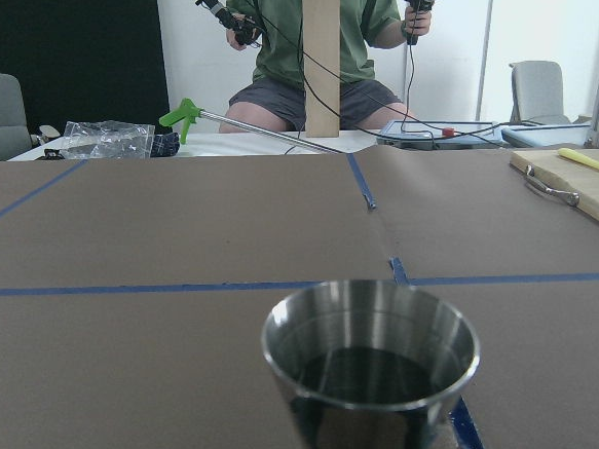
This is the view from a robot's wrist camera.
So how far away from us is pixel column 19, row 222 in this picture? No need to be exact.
50 cm
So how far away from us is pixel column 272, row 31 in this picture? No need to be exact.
161 cm
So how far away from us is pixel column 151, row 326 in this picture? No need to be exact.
32 cm
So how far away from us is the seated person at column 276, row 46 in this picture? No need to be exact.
161 cm
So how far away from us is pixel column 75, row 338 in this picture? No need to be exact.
31 cm
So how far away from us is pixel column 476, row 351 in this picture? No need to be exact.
10 cm
